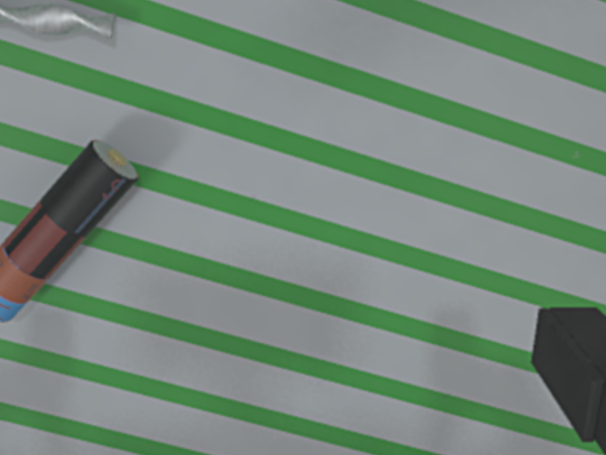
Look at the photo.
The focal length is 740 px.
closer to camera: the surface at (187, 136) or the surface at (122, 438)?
Between the surface at (122, 438) and the surface at (187, 136), the nearer to the camera turns out to be the surface at (187, 136).
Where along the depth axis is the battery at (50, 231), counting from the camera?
The range from the camera to the battery at (50, 231) is 171 millimeters.
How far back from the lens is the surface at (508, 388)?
From where the picture was taken, the surface at (508, 388) is about 213 millimeters away.
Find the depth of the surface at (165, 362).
The camera's distance to the surface at (165, 362) comes out to 201 millimeters.
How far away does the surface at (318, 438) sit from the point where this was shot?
From the lens, the surface at (318, 438) is about 214 millimeters away.
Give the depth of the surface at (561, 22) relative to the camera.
The camera's distance to the surface at (561, 22) comes out to 178 millimeters.
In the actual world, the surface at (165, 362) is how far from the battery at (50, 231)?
The distance of the surface at (165, 362) from the battery at (50, 231) is about 52 millimeters.
